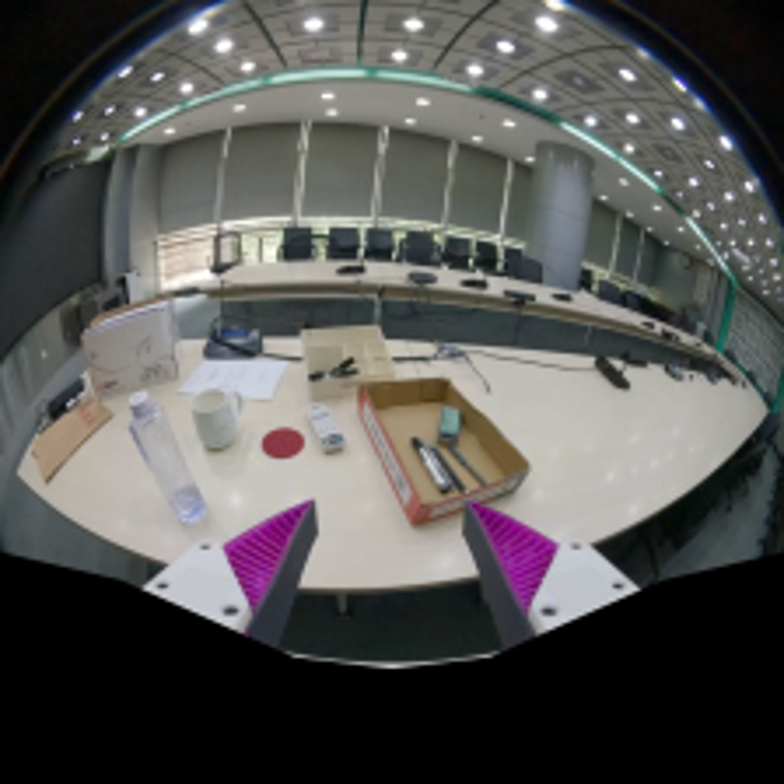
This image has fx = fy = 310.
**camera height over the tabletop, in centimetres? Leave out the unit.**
42.7

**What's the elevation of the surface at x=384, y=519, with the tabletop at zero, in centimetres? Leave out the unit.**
0.0

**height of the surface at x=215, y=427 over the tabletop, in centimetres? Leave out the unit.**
6.7

